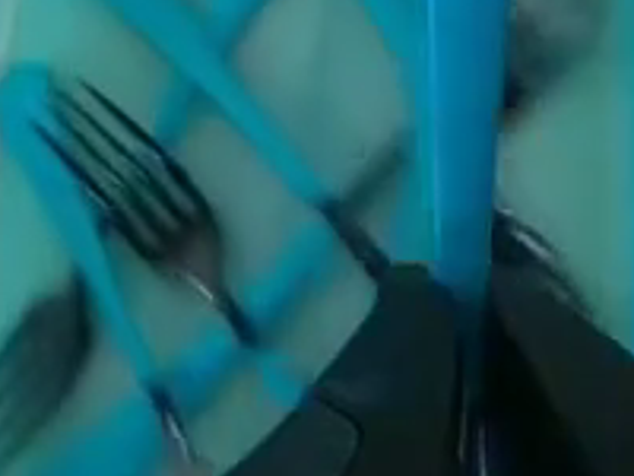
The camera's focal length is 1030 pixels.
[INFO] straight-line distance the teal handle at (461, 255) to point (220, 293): 0.16 m
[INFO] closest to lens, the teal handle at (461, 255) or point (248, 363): the teal handle at (461, 255)
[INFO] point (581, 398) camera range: 0.08 m
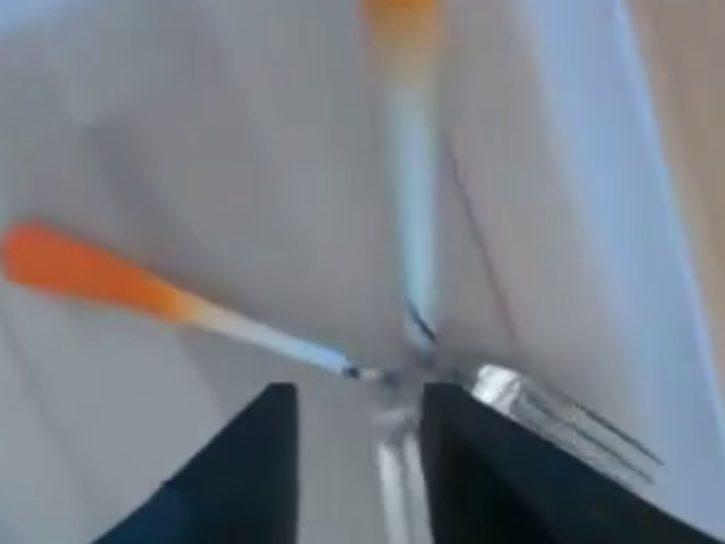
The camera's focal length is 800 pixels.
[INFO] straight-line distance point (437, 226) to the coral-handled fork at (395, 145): 0.02 m
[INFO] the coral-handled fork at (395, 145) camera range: 0.19 m
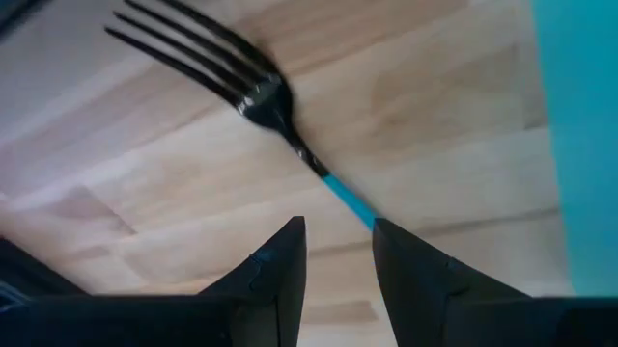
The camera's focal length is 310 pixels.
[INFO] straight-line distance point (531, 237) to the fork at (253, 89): 0.12 m
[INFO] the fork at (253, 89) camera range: 0.10 m
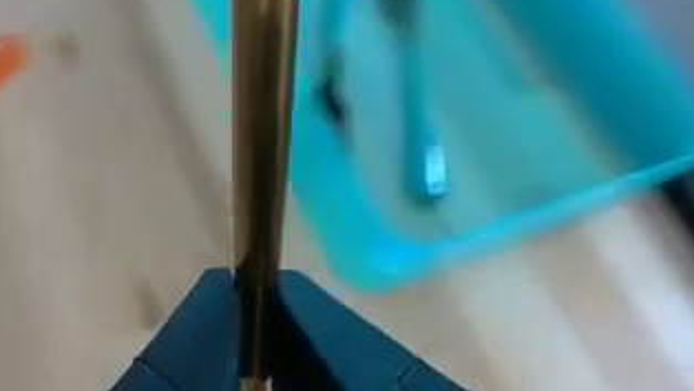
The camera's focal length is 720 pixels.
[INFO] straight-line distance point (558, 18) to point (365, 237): 0.21 m
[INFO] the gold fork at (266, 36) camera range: 0.08 m
